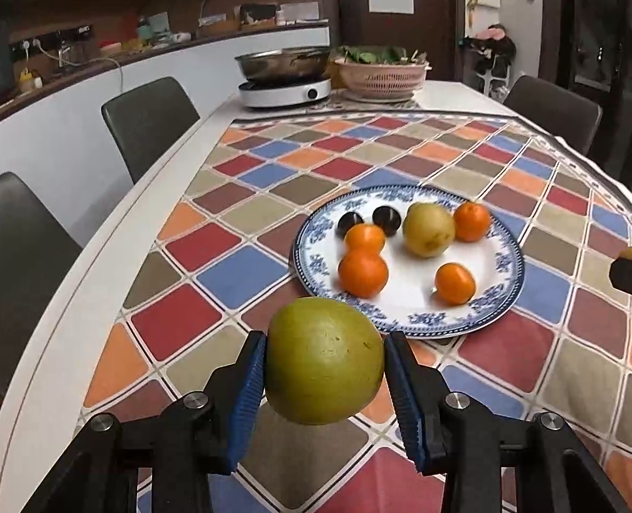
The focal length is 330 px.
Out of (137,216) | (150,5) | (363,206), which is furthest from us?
(150,5)

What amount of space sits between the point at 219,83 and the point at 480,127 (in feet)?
5.413

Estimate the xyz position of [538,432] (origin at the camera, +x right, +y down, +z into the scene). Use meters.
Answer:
(0.054, 0.043, 0.058)

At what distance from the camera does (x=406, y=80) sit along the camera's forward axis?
2.276 ft

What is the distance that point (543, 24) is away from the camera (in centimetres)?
117.6

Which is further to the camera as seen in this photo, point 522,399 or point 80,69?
point 80,69

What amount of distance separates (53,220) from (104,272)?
0.479 meters

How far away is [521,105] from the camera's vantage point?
0.736 metres

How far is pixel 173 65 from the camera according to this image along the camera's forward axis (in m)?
1.446

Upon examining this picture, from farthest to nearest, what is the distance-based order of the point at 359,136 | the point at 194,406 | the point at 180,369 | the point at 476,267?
the point at 359,136 > the point at 476,267 > the point at 180,369 > the point at 194,406

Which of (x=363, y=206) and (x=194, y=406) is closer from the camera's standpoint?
(x=194, y=406)

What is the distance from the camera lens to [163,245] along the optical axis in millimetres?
346

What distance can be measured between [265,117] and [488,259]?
2.005ft

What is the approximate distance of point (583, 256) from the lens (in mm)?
274

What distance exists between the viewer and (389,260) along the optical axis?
292mm

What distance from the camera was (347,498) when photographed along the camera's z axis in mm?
145

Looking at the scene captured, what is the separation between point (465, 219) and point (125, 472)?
1.027 feet

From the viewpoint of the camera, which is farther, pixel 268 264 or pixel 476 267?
pixel 268 264

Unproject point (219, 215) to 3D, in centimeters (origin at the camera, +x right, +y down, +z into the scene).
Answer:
(-11.8, -4.9, 38.5)

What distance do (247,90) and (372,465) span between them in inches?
32.26

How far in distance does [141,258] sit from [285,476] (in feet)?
0.902

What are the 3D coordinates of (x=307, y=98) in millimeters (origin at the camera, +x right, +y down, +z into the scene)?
(-23, -380, 724)

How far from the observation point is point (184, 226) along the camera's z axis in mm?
372
